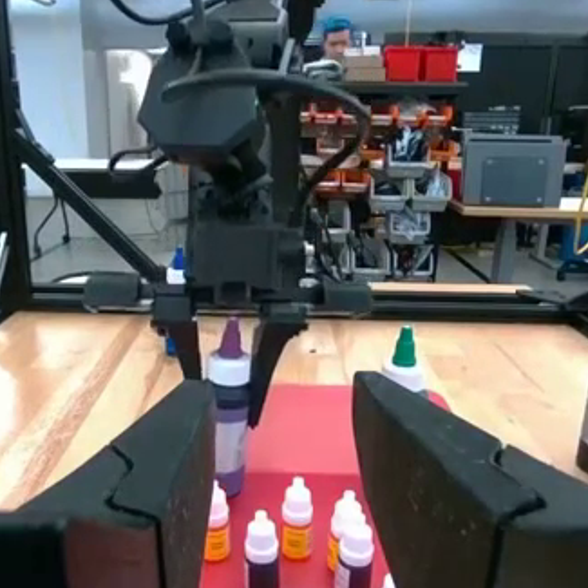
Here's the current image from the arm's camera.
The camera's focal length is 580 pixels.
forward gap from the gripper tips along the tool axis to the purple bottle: 227mm
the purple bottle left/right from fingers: left 11mm
